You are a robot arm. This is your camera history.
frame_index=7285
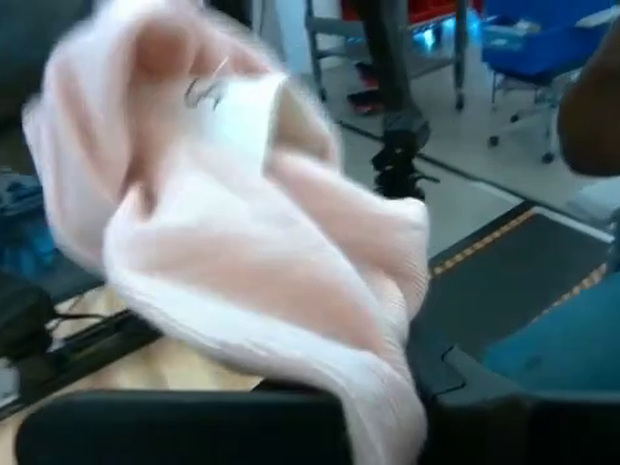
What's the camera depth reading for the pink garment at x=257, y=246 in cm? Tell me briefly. 7.6 centimeters.
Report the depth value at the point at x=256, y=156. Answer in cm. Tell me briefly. Roughly 8.3 centimeters from the viewpoint.
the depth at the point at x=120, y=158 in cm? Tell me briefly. 8.7 centimeters, roughly.
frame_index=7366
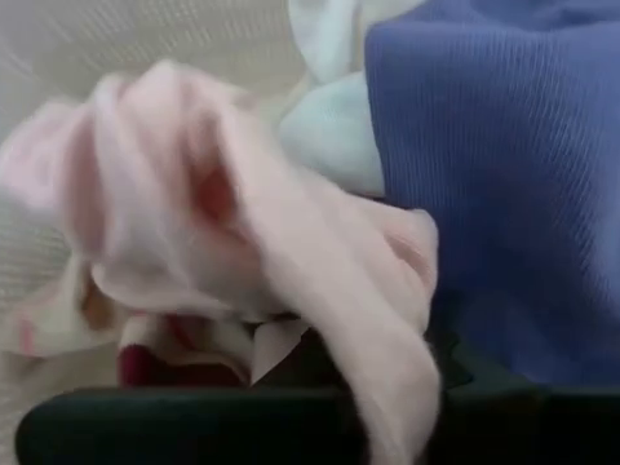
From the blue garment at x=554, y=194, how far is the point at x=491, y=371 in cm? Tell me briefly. Around 6.0 centimeters.
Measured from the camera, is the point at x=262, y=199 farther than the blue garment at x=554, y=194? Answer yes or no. No
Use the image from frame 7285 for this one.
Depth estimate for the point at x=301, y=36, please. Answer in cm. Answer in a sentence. I'd say 349.8 centimeters.
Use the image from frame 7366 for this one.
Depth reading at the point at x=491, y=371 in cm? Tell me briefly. Somewhere near 6.3 centimeters.
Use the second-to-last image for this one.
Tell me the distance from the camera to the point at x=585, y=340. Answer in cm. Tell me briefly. 67.2 centimeters, roughly.
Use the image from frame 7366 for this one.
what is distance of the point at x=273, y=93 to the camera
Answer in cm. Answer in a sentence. It's about 23.4 centimeters away.
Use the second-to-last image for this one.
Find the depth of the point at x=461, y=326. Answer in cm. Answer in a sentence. The point at x=461, y=326 sits about 150.4 centimeters away.
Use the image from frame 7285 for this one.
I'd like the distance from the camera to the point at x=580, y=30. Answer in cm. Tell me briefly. About 182.5 centimeters from the camera.
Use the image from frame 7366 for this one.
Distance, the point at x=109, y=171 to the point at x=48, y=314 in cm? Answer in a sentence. I'd say 6.6 centimeters.
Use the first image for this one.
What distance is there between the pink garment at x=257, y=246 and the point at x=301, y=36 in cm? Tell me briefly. Around 379.4 centimeters.
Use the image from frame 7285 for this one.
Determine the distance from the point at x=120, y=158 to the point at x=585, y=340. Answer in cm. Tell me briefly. Best guess: 79.3 centimeters.
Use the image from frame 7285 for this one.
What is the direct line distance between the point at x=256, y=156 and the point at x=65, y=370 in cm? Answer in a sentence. I'd say 59.6 centimeters.
